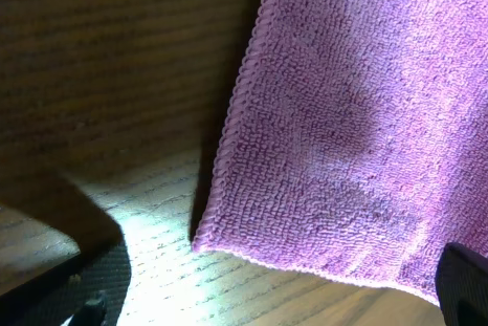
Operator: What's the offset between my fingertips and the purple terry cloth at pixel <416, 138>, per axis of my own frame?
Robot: Go 57 mm right, 11 mm up and 52 mm forward.
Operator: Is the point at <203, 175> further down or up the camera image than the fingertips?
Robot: In the camera image, the point at <203, 175> appears further up.
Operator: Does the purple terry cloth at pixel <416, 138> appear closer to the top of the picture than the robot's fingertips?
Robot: Yes.
